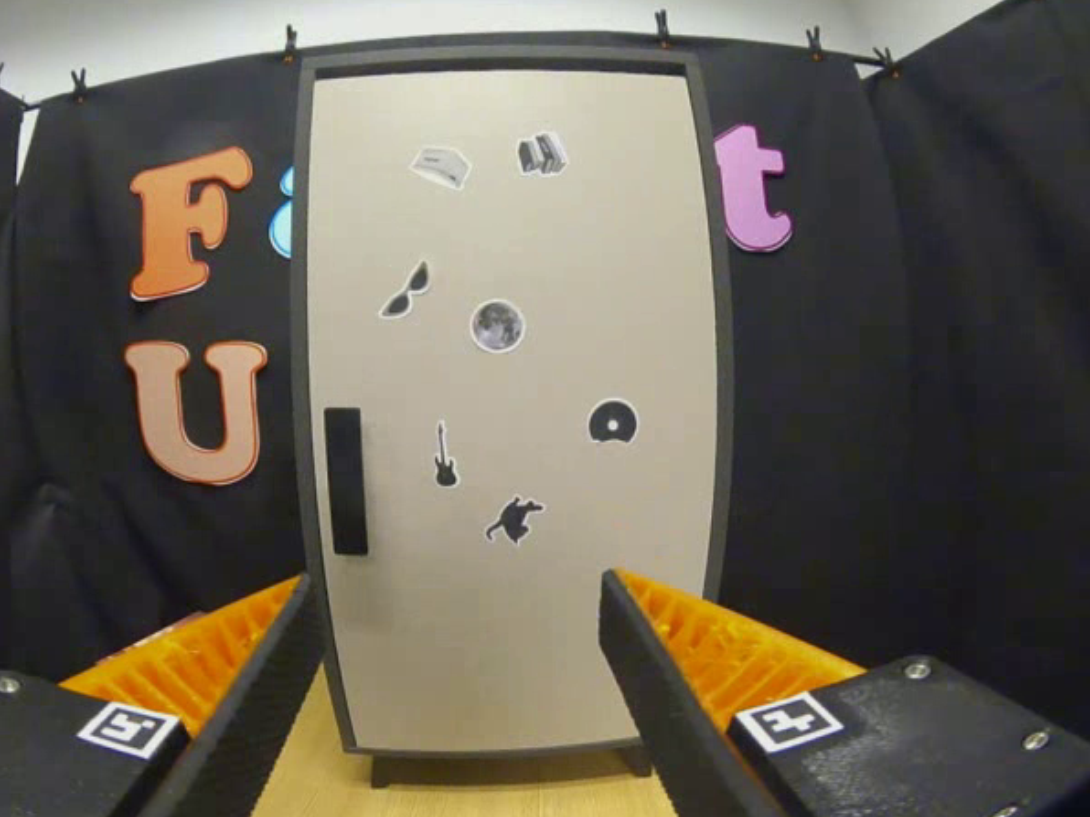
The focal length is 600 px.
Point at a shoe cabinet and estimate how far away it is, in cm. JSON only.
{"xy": [514, 403], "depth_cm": 47.1}
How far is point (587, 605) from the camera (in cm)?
47.2
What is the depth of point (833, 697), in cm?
6.7
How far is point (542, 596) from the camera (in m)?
0.474
